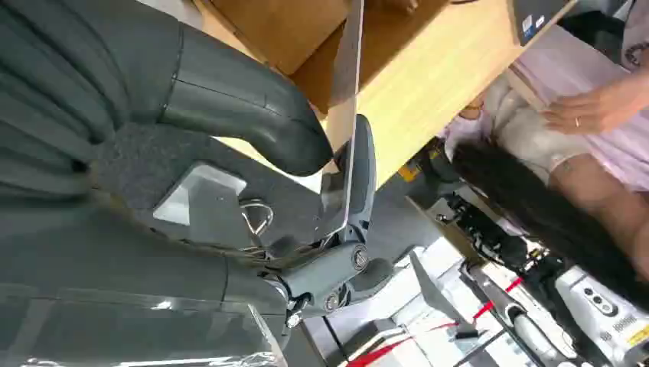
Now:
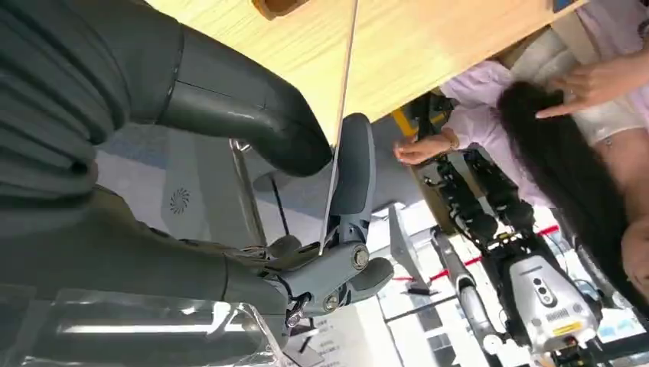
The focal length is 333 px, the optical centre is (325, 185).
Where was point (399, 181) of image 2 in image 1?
[414, 226]
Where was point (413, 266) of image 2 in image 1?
[451, 307]
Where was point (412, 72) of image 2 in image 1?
[417, 124]
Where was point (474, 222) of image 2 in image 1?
[502, 246]
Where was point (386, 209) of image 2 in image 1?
[407, 256]
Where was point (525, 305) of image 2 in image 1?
[586, 319]
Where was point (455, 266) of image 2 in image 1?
[499, 296]
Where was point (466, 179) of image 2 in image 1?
[479, 207]
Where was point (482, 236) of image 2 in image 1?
[515, 259]
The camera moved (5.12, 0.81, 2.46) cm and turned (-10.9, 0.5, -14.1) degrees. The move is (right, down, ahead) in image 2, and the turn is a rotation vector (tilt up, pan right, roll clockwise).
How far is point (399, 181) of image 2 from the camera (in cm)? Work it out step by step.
In image 1: (414, 226)
Lens distortion: small
With the camera's turn undone = (414, 226) rotated by (10.9, -0.5, 14.1) degrees = (405, 183)
Parallax in x = 405 − 399 = 6 px, too small to triangulate
Depth by eye ≈ 316.7 cm
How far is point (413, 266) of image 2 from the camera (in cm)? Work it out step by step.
In image 1: (451, 307)
Lens distortion: small
With the camera's turn undone = (451, 307) rotated by (10.9, -0.5, 14.1) degrees = (417, 264)
Parallax in x = 417 − 413 = 4 px, too small to triangulate
Depth by eye ≈ 329.8 cm
